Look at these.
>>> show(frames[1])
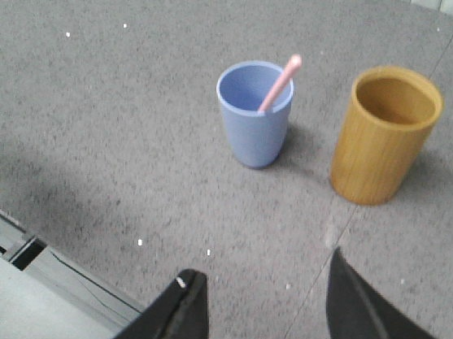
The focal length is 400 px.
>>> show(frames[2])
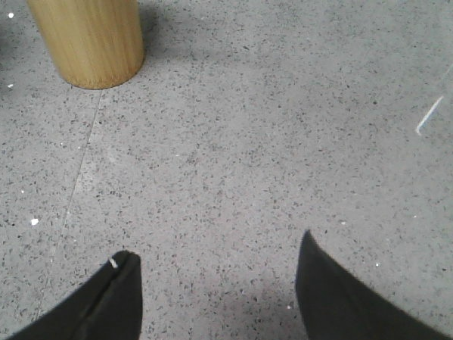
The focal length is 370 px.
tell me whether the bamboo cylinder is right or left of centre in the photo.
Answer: left
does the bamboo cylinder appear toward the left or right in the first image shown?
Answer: right
